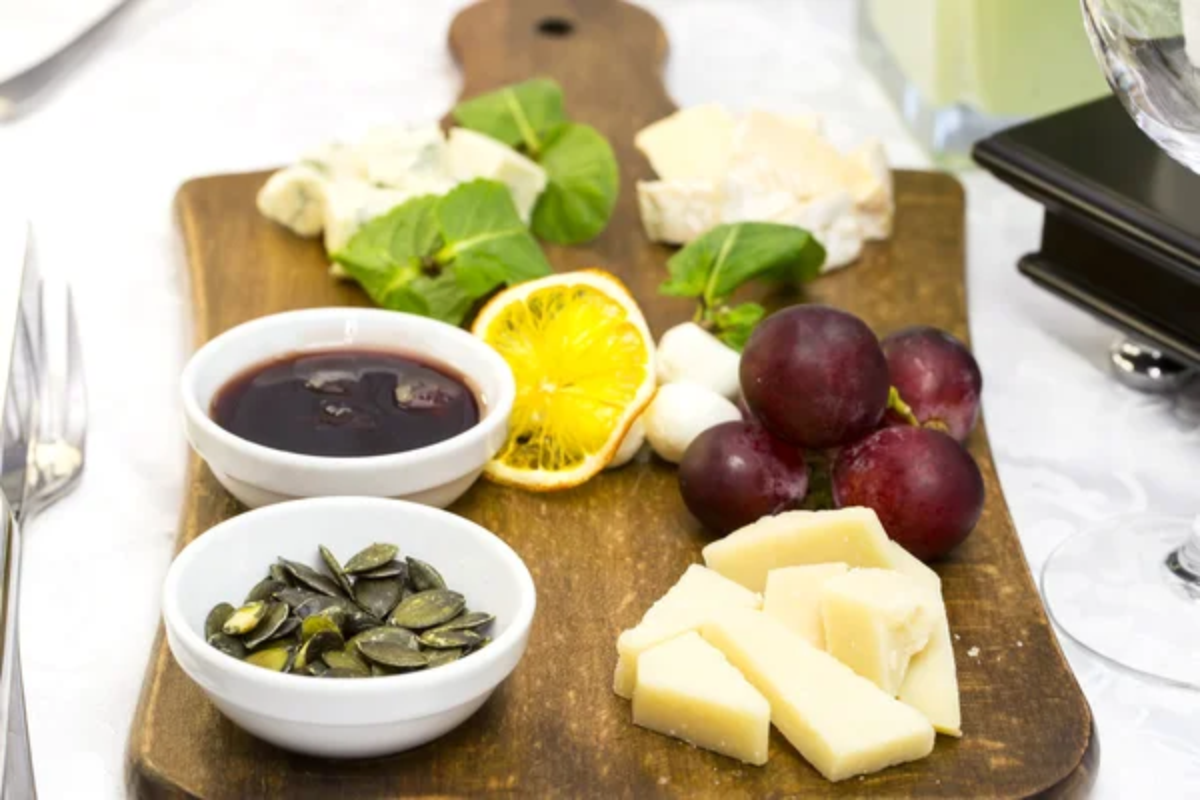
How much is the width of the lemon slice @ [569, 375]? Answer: ~2.0 inches
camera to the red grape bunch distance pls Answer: ~22.5 inches
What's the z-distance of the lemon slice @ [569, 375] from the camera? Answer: ~24.1 inches
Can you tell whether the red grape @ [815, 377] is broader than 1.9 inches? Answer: no
